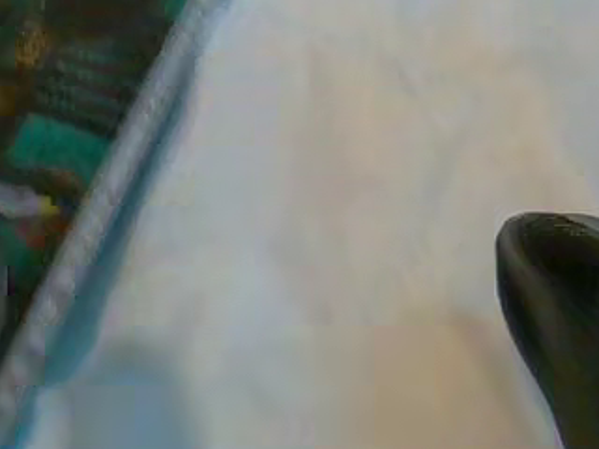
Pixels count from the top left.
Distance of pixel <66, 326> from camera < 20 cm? yes
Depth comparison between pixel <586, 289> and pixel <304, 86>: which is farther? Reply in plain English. Pixel <304, 86> is further.
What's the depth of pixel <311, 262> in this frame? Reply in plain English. Its depth is about 13.7 cm.
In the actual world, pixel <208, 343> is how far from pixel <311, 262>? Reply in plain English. 2.3 cm or so.
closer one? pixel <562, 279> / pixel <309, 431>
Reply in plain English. Pixel <562, 279> is closer.
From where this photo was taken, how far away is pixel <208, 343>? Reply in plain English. About 13.1 cm from the camera.
